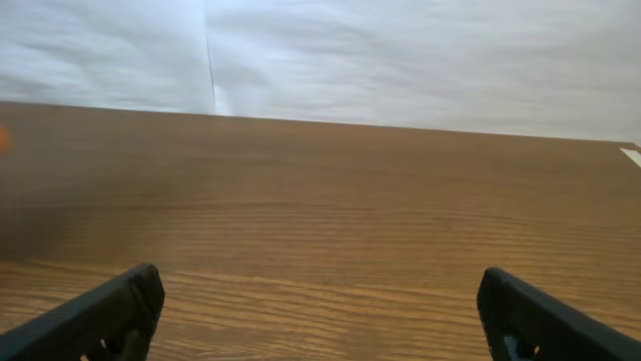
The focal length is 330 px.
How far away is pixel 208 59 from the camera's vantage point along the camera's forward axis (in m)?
0.581

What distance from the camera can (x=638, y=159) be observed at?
0.556m

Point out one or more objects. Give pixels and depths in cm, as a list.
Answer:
- white wall [421,60]: 55.5 cm

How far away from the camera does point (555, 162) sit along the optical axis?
0.534 metres

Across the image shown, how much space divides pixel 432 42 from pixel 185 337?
0.538 metres

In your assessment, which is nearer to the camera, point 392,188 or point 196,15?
point 392,188

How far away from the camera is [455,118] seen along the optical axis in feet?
1.990

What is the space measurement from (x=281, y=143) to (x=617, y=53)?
1.853 ft

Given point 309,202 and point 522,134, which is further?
point 522,134

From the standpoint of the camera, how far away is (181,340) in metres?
0.257

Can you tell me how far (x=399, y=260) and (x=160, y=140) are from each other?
0.425 meters

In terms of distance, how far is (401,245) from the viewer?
14.15 inches

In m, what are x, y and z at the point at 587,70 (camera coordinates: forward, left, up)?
(0.546, -0.451, 0.190)

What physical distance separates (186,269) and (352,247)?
0.554 feet

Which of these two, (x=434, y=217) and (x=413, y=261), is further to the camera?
(x=434, y=217)

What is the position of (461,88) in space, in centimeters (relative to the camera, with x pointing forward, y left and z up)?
(57.6, -25.1, 16.8)

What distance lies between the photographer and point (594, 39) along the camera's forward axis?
1.705 feet

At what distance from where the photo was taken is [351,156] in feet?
1.710
